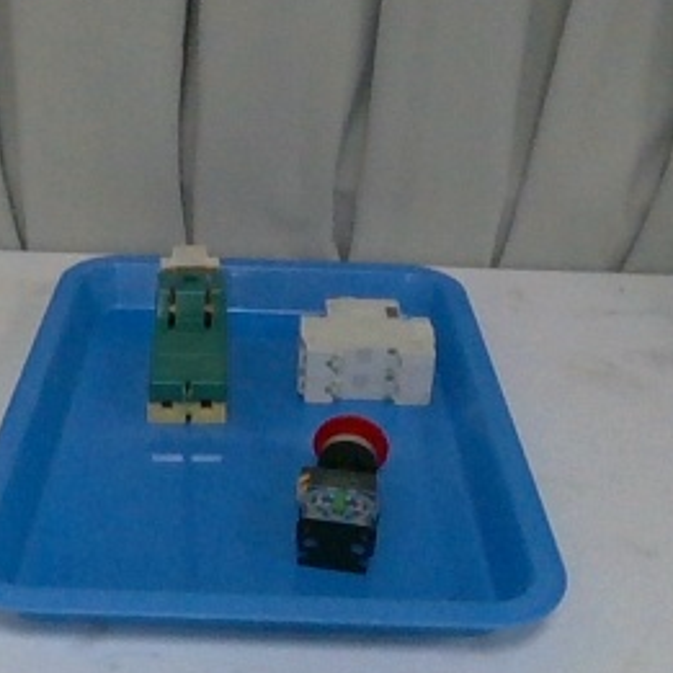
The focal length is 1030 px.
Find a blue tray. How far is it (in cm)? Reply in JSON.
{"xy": [81, 522], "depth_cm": 50.2}
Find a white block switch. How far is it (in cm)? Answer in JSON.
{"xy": [367, 354], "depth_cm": 57.9}
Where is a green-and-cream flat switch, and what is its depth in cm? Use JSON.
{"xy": [189, 344], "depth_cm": 59.0}
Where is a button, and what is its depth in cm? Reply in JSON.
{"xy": [341, 491], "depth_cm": 47.4}
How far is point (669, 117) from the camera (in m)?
0.688
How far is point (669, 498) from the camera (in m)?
0.528
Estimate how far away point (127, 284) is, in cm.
68.3
